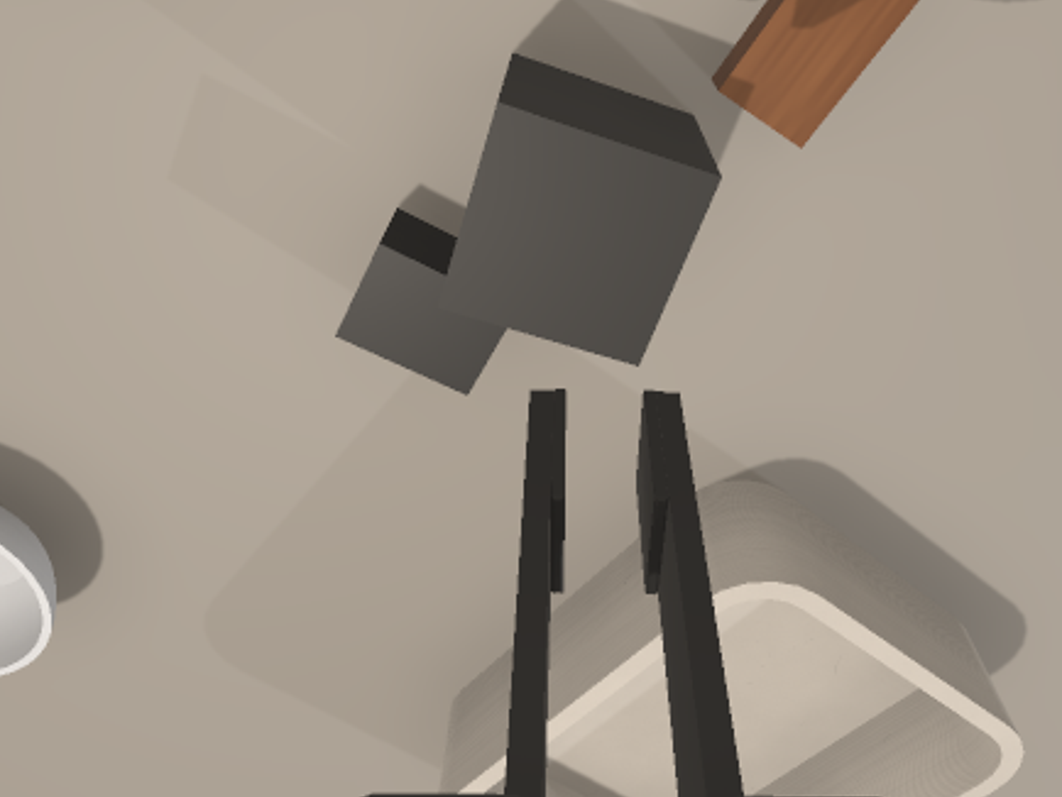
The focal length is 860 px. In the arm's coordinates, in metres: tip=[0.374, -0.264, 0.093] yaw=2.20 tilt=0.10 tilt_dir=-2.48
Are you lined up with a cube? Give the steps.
Cube: at (578, 213)
Going straight down, the gripper lands at: (591, 202)
Error right in the picture ≈ -0.003 m
Error up in the picture ≈ -0.003 m
Picture right, in the arm's axes = (cos(yaw), sin(yaw)) = (cos(2.20), sin(2.20)) = (-0.589, 0.808)
Picture up, in the arm's axes = (-sin(yaw), cos(yaw)) = (-0.808, -0.589)
Move = error right × picture right + error up × picture up = -0.003 × (-0.589, 0.808) + (-0.003) × (-0.808, -0.589) = (0.004, -0.001) m
New position = tip + move = (0.374, -0.264) + (0.004, -0.001) = (0.378, -0.265) m
Distance to move = √(0.004² + (-0.001)²) = 0.004 m
Lined up (within 0.02 m)? 0.004 < 0.02, so yes
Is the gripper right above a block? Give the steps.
Block: at (412, 314)
Going straight down, the gripper lands at: (591, 202)
Error right in the picture ≈ -0.049 m
Error up in the picture ≈ -0.044 m
Picture right, in the arm's axes = (cos(yaw), sin(yaw)) = (cos(2.20), sin(2.20)) = (-0.589, 0.808)
Picture up, in the arm's axes = (-sin(yaw), cos(yaw)) = (-0.808, -0.589)
Move = error right × picture right + error up × picture up = -0.049 × (-0.589, 0.808) + (-0.044) × (-0.808, -0.589) = (0.064, -0.014) m
New position = tip + move = (0.374, -0.264) + (0.064, -0.014) = (0.438, -0.278) m
Distance to move = √(0.064² + (-0.014)²) = 0.066 m
Lined up (within 0.02 m)? 0.066 ≥ 0.02, so no
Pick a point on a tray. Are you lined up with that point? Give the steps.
Tray: at (779, 702)
Going straight down, the gripper lands at: (591, 202)
Error right in the picture ≈ 0.086 m
Error up in the picture ≈ -0.237 m
Picture right, in the arm's axes = (cos(yaw), sin(yaw)) = (cos(2.20), sin(2.20)) = (-0.589, 0.808)
Picture up, in the arm's axes = (-sin(yaw), cos(yaw)) = (-0.808, -0.589)
Move = error right × picture right + error up × picture up = 0.086 × (-0.589, 0.808) + (-0.237) × (-0.808, -0.589) = (0.141, 0.209) m
New position = tip + move = (0.374, -0.264) + (0.141, 0.209) = (0.515, -0.055) m
Distance to move = √(0.141² + 0.209²) = 0.252 m
Lined up (within 0.02 m)? 0.252 ≥ 0.02, so no
